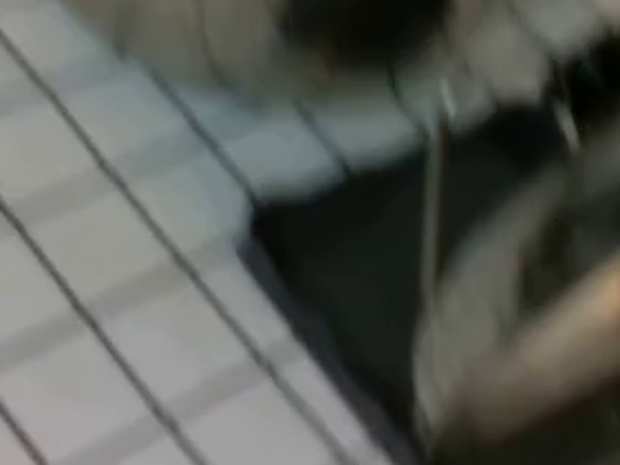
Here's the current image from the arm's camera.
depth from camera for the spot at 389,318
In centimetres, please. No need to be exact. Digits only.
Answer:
48
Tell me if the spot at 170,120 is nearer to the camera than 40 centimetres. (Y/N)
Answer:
N.
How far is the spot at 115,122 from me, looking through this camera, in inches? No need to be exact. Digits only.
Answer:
20
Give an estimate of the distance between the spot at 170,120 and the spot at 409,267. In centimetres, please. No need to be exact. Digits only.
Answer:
11
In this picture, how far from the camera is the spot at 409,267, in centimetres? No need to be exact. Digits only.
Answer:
49
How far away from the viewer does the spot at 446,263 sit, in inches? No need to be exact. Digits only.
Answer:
20
